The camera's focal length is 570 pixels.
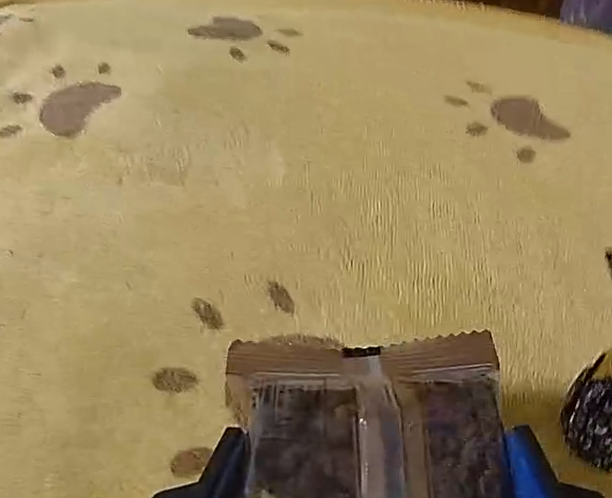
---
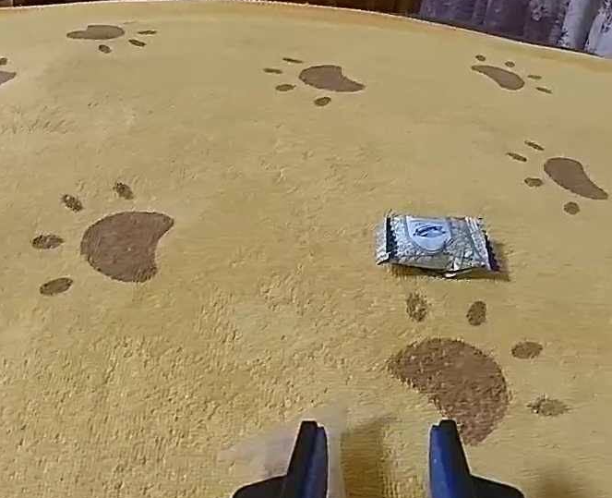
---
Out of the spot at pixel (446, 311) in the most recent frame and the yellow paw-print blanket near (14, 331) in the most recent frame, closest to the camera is the yellow paw-print blanket near (14, 331) in the most recent frame.
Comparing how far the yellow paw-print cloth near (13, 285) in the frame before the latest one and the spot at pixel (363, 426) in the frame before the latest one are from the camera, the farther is the yellow paw-print cloth near (13, 285) in the frame before the latest one.
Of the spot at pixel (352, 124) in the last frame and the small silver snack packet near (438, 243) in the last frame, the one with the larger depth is the spot at pixel (352, 124) in the last frame.
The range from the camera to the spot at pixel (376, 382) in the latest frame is 18.9cm.
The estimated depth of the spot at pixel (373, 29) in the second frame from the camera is 44.8cm.
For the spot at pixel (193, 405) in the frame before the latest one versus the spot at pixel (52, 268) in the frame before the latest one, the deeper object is the spot at pixel (52, 268) in the frame before the latest one.
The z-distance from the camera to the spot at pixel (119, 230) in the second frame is 23.2cm.
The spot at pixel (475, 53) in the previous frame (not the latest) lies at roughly 32.2cm from the camera.
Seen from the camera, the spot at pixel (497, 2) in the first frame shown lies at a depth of 113.5cm.
